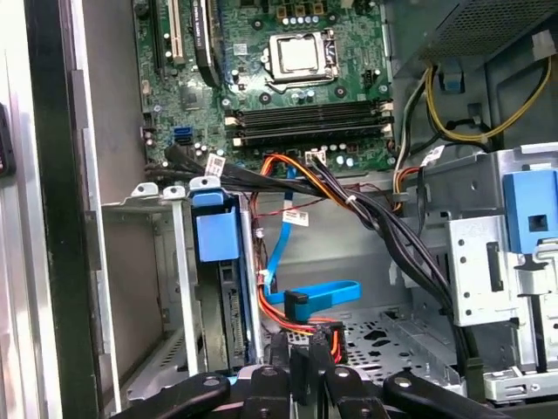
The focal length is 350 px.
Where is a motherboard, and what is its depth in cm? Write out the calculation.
Pixel: (247, 78)
Edge pixels: (140, 86), (388, 86)
Apparent span = 388 - 140 = 248 px
True span ≈ 24.1 cm
Depth = focal length × true span / apparent span = 350 × 24.1 / 248 = 34.0 cm
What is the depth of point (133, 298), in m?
0.270
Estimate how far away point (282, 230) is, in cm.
29.1
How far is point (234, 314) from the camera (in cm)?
20.2
